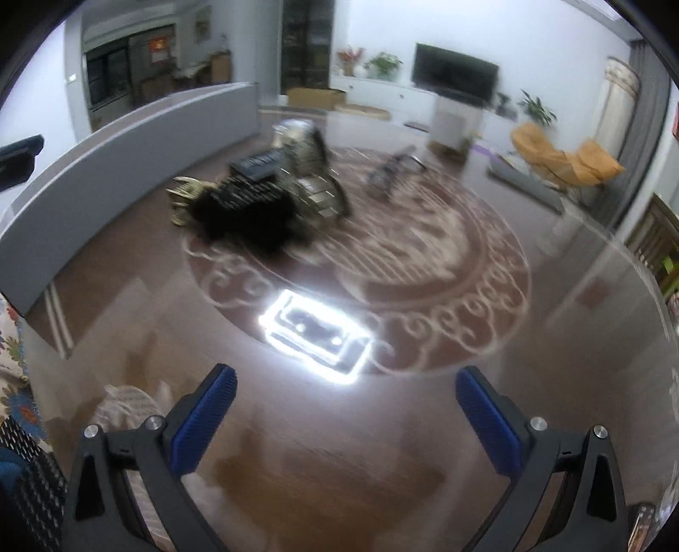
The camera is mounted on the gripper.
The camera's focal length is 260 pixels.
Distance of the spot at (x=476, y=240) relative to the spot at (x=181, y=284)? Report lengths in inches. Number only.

11.3

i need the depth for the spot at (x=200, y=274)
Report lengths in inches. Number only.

7.3

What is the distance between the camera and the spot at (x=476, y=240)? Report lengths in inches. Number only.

9.8

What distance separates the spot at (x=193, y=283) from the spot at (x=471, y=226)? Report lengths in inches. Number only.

11.3

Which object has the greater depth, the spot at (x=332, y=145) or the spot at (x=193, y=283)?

spot at (x=332, y=145)

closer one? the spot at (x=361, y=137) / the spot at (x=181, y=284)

spot at (x=181, y=284)

